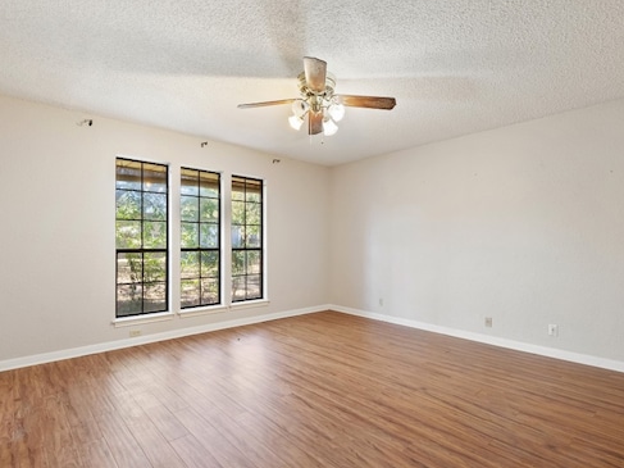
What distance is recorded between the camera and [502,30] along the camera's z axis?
2.36 m

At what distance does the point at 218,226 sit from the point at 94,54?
2.79 m

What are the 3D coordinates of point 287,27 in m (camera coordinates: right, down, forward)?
(-0.16, -1.39, 2.37)

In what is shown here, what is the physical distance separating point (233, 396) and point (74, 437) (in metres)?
1.08

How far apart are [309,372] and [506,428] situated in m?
1.73

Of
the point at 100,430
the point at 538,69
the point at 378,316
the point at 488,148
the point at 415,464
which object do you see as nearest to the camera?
the point at 415,464

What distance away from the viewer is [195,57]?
2776mm

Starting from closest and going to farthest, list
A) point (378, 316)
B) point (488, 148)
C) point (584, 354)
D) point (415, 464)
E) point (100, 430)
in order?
point (415, 464) → point (100, 430) → point (584, 354) → point (488, 148) → point (378, 316)

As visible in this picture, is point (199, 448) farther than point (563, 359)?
No

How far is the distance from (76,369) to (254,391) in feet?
6.45

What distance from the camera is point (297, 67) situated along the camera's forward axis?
9.46 ft

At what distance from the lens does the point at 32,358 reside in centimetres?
357

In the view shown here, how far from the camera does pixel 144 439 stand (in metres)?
2.17

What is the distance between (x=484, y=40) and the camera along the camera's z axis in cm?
249

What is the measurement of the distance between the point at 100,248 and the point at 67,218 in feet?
1.52

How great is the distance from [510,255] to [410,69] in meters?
2.65

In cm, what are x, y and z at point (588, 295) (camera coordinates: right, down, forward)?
(296, 66, 354)

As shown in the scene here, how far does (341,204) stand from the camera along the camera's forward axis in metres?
6.41

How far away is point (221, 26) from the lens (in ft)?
7.81

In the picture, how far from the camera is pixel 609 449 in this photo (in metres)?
2.01

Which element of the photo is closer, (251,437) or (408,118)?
(251,437)

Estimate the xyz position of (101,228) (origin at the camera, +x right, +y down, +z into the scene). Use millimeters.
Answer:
(-2509, -51, 4104)
